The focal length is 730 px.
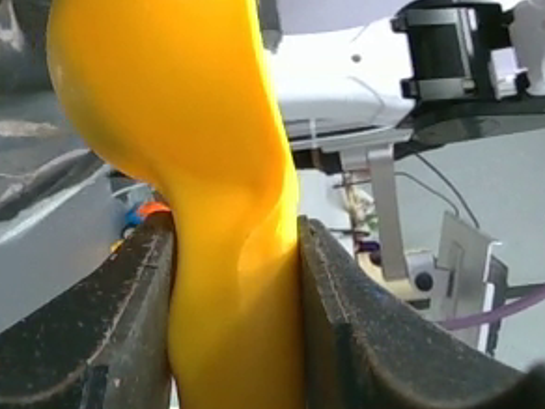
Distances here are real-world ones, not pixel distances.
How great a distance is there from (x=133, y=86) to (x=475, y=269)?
0.747 m

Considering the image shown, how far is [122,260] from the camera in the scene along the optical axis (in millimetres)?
113

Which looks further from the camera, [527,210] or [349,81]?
[527,210]

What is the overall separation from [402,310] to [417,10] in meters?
0.428

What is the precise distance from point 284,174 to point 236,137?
0.011 meters

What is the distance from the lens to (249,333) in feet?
0.398

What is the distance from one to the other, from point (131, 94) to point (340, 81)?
36.9 cm

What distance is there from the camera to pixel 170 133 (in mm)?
125

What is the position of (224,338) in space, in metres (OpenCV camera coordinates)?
(-0.008, 0.022, 0.121)

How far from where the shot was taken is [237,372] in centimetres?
12.0

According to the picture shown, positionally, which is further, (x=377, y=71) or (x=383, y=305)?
(x=377, y=71)

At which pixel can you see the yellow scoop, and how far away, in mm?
(195, 42), 122 mm

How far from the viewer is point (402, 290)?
938mm

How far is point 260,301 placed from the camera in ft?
0.401

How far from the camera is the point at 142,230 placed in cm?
13.0

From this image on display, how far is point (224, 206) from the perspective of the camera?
12.5 cm

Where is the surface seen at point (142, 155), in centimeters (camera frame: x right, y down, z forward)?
(-2.3, -0.9, 12.6)

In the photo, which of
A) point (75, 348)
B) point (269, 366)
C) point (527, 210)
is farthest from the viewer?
point (527, 210)
